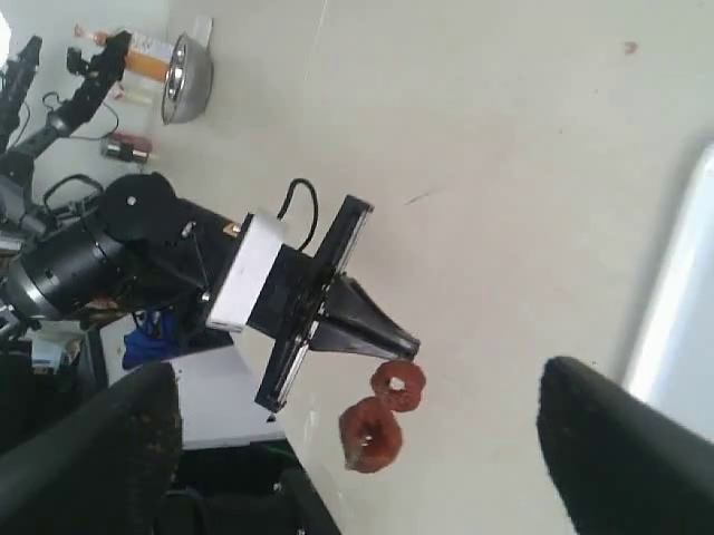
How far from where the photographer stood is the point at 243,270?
0.35 m

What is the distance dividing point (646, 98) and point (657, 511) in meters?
0.34

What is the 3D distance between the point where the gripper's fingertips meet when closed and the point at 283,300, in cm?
27.0

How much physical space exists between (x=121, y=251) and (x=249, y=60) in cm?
75.3

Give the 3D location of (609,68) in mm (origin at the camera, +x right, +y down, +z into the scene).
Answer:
(176, -123, 385)

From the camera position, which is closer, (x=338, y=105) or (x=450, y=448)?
(x=450, y=448)

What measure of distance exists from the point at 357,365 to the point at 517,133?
11.23 inches

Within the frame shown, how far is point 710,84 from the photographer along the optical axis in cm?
32.5

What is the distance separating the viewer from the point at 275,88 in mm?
924

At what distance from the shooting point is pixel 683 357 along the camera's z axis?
31.2 cm

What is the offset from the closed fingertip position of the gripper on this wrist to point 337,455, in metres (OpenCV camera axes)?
(-0.020, 0.188, 0.466)

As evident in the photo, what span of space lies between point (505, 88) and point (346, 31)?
33.3 centimetres

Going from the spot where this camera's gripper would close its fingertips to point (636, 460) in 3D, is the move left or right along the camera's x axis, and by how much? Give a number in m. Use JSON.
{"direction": "right", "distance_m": 0.041}

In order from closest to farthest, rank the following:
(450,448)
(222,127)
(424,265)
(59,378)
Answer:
(450,448)
(424,265)
(222,127)
(59,378)

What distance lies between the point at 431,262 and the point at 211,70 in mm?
990

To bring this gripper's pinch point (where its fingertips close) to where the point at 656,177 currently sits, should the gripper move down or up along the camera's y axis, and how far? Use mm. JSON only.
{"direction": "up", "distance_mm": 76}

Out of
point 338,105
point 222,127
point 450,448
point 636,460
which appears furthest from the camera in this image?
point 222,127

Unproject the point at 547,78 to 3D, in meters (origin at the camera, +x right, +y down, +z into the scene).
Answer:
(0.150, -0.131, 0.431)

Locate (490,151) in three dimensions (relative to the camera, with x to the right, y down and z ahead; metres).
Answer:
(0.115, -0.081, 0.470)

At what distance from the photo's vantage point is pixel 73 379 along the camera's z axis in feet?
5.20

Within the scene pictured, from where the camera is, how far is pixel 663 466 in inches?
3.02

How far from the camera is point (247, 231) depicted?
0.34 metres

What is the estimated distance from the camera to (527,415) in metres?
0.40

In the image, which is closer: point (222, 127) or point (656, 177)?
point (656, 177)

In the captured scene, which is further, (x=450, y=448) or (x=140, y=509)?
(x=450, y=448)

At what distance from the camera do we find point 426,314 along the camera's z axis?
1.653ft

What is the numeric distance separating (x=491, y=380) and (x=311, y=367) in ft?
0.94
